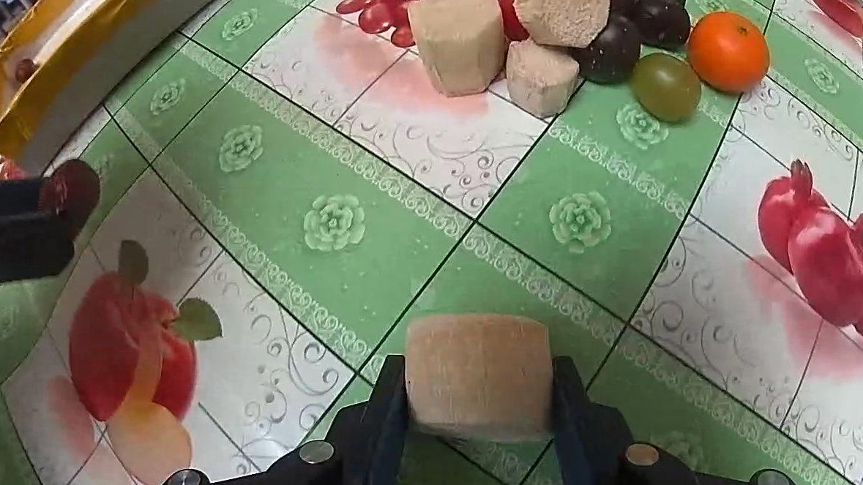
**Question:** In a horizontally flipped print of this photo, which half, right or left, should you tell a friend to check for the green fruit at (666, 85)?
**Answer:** left

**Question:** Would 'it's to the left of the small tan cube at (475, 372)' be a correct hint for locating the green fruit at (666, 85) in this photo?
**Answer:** no

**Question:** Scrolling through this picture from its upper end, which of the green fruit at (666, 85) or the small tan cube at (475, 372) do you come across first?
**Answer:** the green fruit

